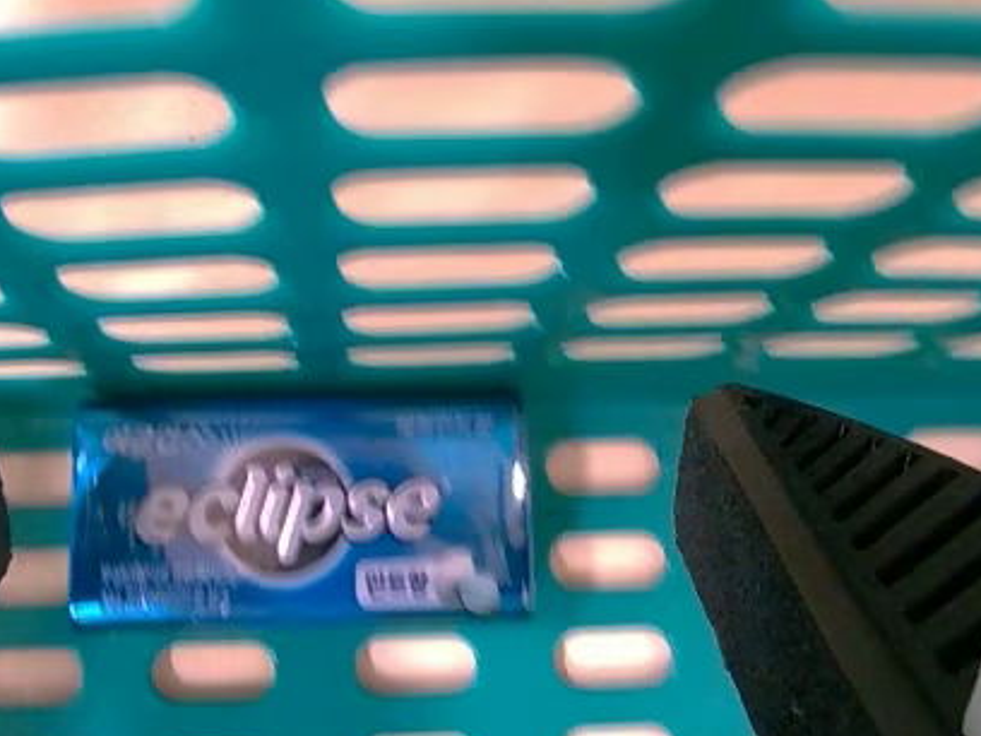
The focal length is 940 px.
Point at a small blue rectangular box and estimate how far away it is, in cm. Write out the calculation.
Location: (313, 508)
Edges: (74, 512), (528, 506)
Size in the image = √((528 − 74)² + (512 − 506)²) = 454 px
Real size ≈ 7.5 cm
Distance from the camera = focal length × real size / size in the image = 940 × 7.5 / 454 = 15.5 cm
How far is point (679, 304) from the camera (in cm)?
13.0
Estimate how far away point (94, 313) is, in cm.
12.4
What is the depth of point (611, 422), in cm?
18.3
